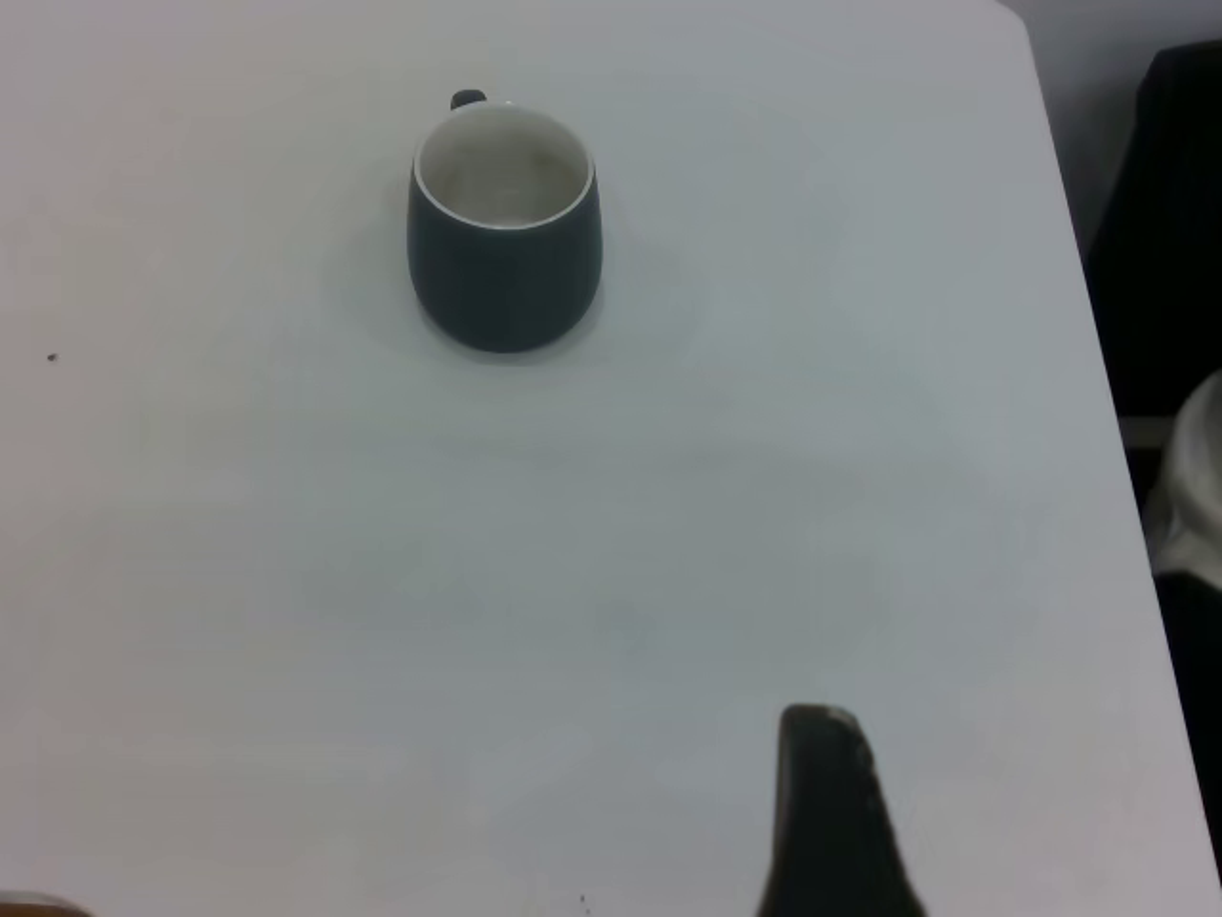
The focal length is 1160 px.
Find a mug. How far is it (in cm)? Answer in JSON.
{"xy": [503, 205], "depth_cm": 59.4}
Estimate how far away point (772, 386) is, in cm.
58.1
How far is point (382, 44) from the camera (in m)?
0.694
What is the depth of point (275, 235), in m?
0.612
